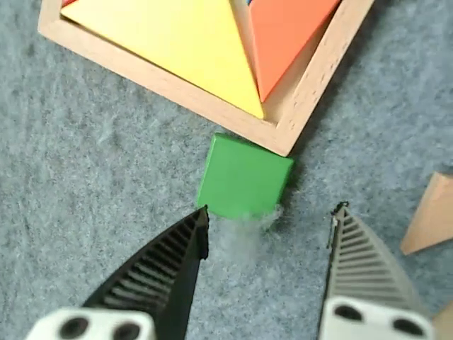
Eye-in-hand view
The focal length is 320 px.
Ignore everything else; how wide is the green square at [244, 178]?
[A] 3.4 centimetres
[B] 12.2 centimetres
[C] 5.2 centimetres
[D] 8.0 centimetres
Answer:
[A]
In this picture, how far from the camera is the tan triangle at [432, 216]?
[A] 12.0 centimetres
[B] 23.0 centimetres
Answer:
[A]
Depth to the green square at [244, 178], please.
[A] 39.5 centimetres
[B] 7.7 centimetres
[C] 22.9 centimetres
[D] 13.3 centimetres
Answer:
[D]
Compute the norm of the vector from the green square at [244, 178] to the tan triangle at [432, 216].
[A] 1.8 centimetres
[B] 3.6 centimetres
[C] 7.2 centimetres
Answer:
[C]
